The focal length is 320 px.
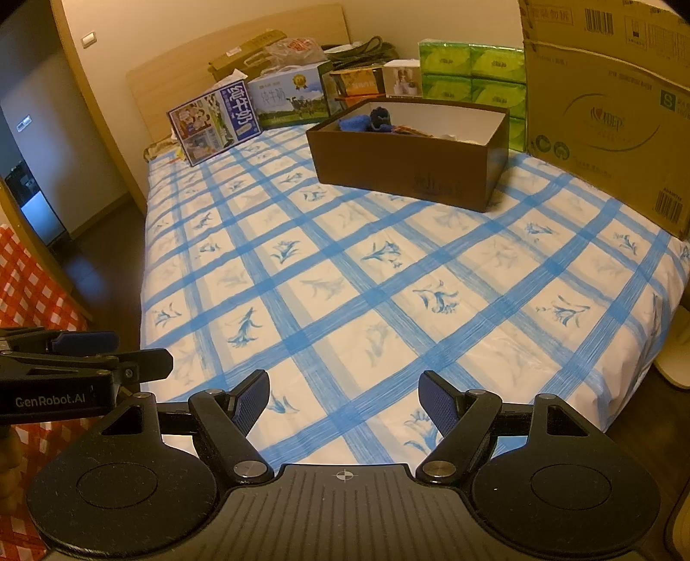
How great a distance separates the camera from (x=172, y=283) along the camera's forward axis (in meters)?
0.514

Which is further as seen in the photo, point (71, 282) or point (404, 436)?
point (71, 282)

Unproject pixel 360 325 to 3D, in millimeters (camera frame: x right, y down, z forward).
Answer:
(20, 33, 376)

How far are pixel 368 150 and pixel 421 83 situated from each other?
1.228 ft

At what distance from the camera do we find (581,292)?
1.090ft

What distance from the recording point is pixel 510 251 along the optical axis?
1.332 ft

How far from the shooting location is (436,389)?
0.112m

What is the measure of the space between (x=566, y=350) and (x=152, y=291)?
63.8cm

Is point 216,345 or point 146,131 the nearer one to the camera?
point 216,345

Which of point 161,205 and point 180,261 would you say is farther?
point 161,205

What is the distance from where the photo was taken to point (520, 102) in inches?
20.88

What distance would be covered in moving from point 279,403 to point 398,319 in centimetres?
16.3

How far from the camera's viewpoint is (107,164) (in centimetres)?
207.1

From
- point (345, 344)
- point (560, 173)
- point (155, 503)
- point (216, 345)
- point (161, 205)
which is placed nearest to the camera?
point (155, 503)

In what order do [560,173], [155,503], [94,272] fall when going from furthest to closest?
[94,272] > [560,173] > [155,503]

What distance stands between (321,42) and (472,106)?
1565mm

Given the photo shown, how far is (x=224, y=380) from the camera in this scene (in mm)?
359

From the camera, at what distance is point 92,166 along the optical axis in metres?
1.999

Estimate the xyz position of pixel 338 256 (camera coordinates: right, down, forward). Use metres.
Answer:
(-0.008, -0.060, 0.468)

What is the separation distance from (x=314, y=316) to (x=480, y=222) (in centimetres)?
29.1

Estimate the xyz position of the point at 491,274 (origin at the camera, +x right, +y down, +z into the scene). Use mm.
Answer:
(191, -30, 388)

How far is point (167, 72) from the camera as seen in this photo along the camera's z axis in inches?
47.83

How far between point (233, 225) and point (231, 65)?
1244 mm
